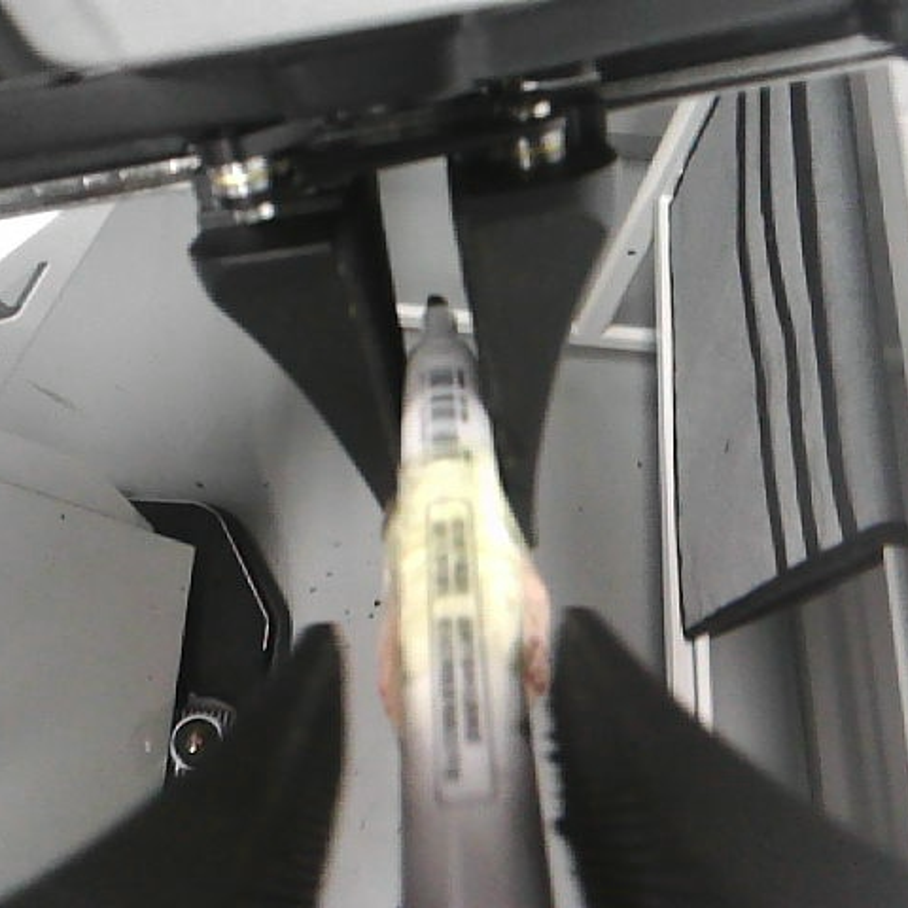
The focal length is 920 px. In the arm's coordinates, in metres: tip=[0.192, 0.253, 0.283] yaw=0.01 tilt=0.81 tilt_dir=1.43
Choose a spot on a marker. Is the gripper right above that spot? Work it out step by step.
Marker: pixel (453, 570)
Going straight down, the gripper lands at: (461, 685)
Gap right in the image ≈ -0.003 m
Gap up in the image ≈ 0.011 m
Image right, in the arm's axes = (cos(yaw), sin(yaw)) = (cos(0.01), sin(0.01)) = (1.000, 0.010)
Image up, in the arm's axes = (-sin(yaw), cos(yaw)) = (-0.010, 1.000)
Move = gap right × image right + gap up × image up = -0.003 × (1.000, 0.010) + 0.011 × (-0.010, 1.000) = (-0.003, 0.011) m
Goal = tip + move = (0.192, 0.253) + (-0.003, 0.011) = (0.189, 0.264) m
Distance to move = √((-0.003)² + 0.011²) = 0.011 m
Lined up (within 0.02 m)? 0.011 < 0.02, so yes
